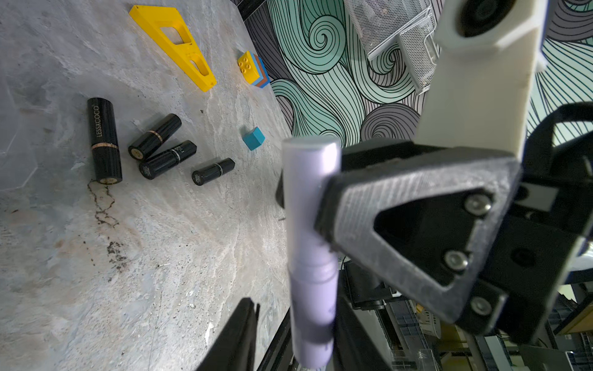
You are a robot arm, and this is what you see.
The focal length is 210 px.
1. Suppose a lens blur is added that grows stronger with distance from the camera. Which of the lavender tube at pixel (316, 320) or the light blue block at pixel (254, 138) would be less blurred?
the lavender tube
2. In a nearest-first ordering of the light blue block at pixel (254, 138) and the lavender tube at pixel (316, 320) by distance from the camera, would placing the lavender tube at pixel (316, 320) first be correct or wrong?
correct
